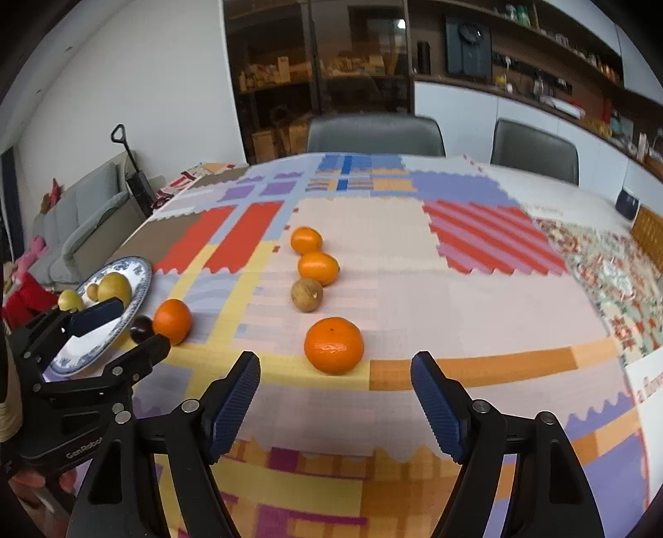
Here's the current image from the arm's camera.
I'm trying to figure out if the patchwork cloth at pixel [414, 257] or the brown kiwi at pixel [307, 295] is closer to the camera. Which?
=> brown kiwi
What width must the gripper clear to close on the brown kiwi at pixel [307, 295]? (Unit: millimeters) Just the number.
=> 28
